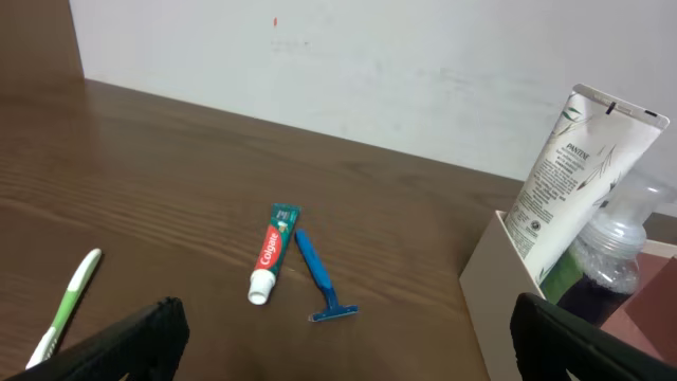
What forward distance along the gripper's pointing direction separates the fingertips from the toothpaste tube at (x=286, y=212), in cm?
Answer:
26.8 centimetres
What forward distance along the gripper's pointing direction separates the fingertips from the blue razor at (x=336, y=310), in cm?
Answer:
14.8 centimetres
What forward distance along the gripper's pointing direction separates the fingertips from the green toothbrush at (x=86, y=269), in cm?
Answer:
15.1 centimetres
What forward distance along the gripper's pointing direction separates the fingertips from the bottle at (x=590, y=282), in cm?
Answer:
12.9 centimetres
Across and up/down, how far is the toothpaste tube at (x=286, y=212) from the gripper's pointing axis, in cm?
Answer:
6.3 centimetres to the left, 11.9 centimetres down
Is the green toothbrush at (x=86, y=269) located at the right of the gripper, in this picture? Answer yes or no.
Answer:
No
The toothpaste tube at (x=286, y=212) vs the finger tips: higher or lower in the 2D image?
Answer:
Higher
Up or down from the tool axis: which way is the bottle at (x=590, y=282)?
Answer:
Down
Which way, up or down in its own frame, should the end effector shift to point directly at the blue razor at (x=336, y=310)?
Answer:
Down
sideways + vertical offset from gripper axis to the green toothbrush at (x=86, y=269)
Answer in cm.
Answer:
20.9 centimetres to the left, 10.8 centimetres down
